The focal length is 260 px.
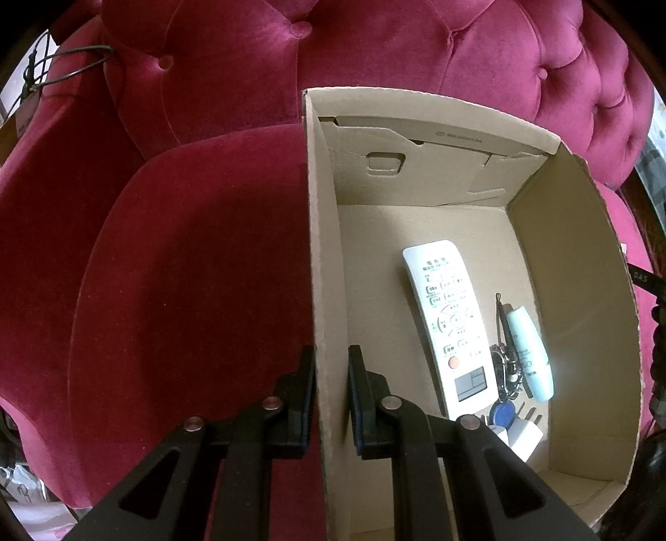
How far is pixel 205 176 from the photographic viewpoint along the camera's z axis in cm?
25.5

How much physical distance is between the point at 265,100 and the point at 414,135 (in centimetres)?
22.5

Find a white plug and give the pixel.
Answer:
[525,437]

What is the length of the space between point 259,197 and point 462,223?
199 millimetres

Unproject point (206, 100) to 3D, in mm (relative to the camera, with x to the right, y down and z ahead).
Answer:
(-163, -248, 246)

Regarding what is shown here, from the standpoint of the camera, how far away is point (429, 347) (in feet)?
0.59

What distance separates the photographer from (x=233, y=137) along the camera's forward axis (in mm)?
287

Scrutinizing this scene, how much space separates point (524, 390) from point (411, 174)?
0.21m

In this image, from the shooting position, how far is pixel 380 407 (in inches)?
2.98

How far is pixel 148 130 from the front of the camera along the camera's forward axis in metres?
0.26

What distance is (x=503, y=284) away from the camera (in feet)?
0.64

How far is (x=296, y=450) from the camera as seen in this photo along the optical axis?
0.06 meters

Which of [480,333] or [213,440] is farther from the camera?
[480,333]

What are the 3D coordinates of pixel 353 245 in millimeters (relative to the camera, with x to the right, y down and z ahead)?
(20, -34, 207)

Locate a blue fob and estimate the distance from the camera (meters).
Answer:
(502, 412), 0.154 meters

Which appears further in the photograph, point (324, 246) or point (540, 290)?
point (540, 290)

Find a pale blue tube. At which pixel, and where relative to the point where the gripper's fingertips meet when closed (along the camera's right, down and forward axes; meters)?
(533,354), offset (0.165, 0.020, 0.021)

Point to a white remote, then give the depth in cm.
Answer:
(450, 316), 16.5 cm

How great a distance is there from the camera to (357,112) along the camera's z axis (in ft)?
0.43

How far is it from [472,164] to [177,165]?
342 mm
